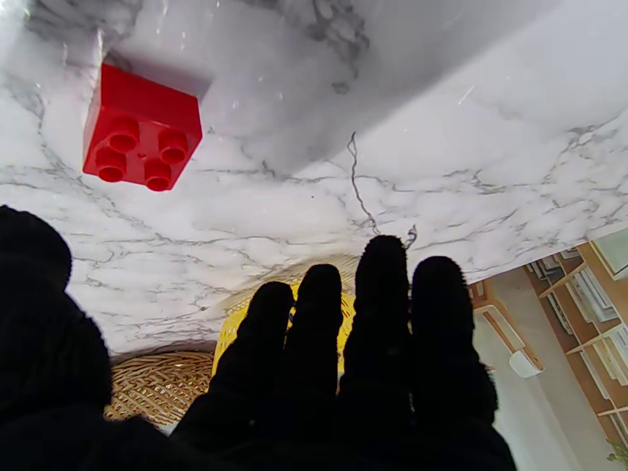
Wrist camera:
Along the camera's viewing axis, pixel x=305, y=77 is 13.4 cm out.
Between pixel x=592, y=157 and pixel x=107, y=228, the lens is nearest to pixel x=107, y=228.
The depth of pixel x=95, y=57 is 10.6 cm.
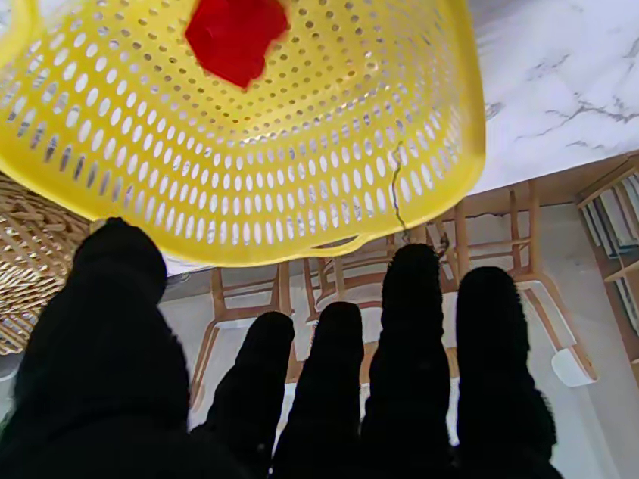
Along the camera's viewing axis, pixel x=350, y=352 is 12.2 cm out.
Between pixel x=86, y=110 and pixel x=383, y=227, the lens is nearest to pixel x=86, y=110.
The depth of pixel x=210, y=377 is 66.0 cm.
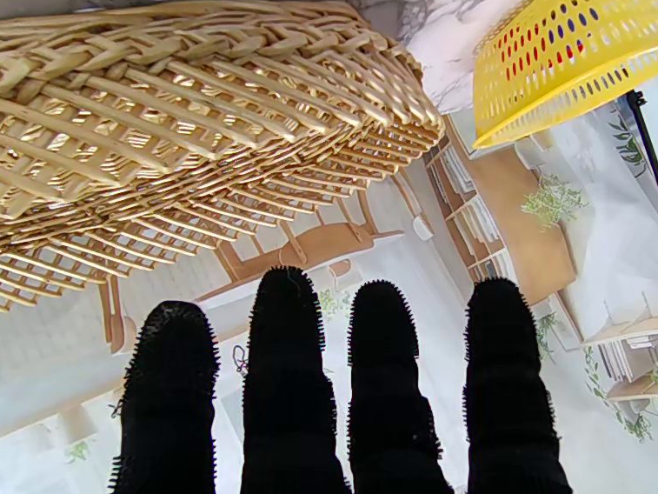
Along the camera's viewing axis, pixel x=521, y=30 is 31.0 cm out.
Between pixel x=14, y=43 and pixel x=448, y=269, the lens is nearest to pixel x=14, y=43.
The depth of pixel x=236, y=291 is 69.9 cm.
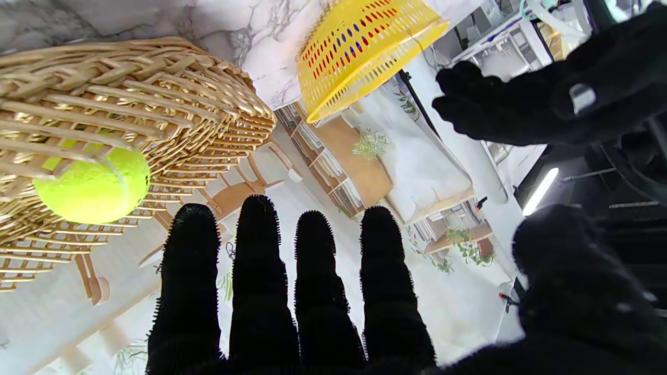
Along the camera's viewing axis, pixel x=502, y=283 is 122.2 cm out.
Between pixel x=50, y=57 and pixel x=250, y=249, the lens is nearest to pixel x=250, y=249.
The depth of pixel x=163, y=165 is 30.4 cm.
